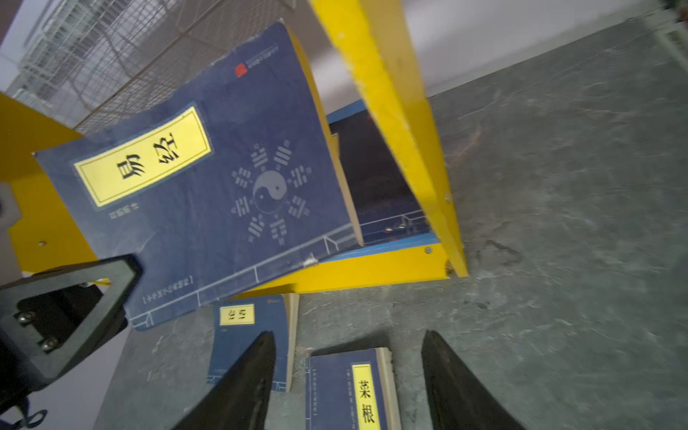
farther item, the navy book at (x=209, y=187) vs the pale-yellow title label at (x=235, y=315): the pale-yellow title label
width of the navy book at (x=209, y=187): 13.1 centimeters
